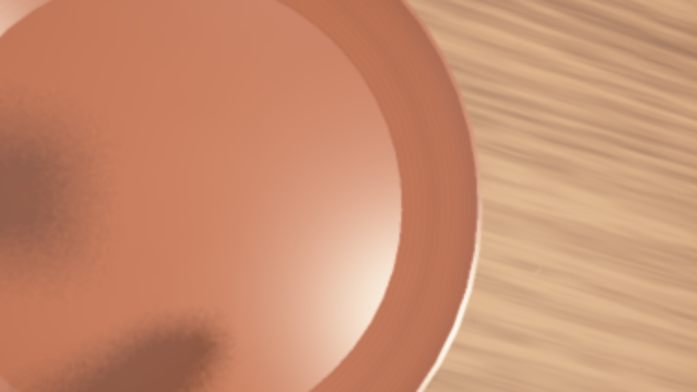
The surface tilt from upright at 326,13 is 65 degrees.
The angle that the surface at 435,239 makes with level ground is 26 degrees.
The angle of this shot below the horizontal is 77 degrees.
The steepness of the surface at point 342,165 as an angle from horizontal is 0 degrees.
